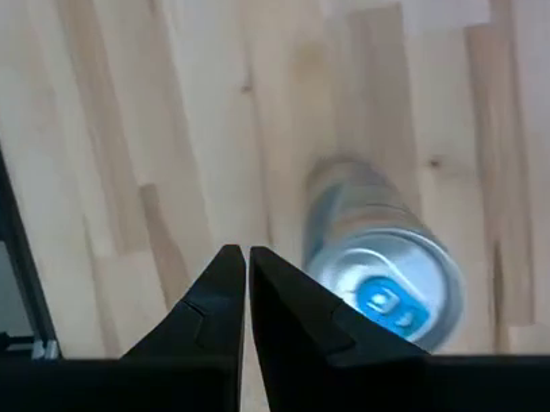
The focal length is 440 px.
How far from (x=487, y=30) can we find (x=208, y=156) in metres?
0.171

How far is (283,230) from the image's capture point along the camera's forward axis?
0.291 metres

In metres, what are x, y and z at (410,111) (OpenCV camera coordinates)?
(0.077, -0.055, 0.266)

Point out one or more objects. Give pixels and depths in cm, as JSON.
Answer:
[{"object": "upright can", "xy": [385, 272], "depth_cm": 15.4}]

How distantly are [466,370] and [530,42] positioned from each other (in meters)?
0.266

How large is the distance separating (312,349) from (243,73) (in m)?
0.228

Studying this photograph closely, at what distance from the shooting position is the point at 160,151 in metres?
0.283

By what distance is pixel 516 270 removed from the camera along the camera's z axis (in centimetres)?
28.8

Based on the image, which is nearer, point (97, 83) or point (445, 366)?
point (445, 366)

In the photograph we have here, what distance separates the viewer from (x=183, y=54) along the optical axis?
264mm

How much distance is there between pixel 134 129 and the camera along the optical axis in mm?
279

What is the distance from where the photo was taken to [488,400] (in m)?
0.038

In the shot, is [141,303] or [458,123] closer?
[458,123]

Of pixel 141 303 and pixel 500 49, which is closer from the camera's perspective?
pixel 500 49

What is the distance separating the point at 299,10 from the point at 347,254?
0.164m

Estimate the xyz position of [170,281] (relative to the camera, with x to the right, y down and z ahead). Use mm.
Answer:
(-75, 54, 309)

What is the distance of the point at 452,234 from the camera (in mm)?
284

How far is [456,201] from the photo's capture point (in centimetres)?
27.9
